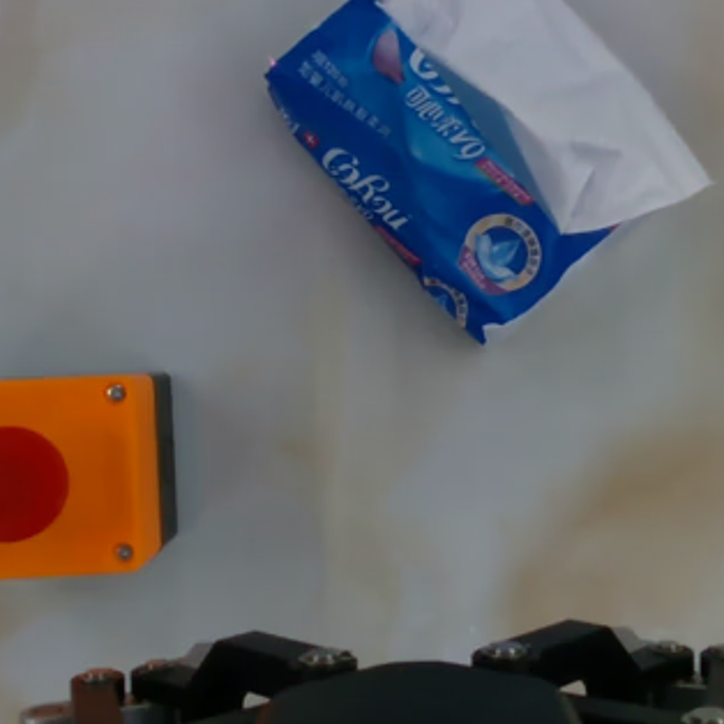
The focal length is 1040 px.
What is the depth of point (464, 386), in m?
0.436
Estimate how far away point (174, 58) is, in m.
0.432
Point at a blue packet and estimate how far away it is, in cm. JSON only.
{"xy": [379, 111], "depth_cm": 38.4}
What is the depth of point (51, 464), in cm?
35.8
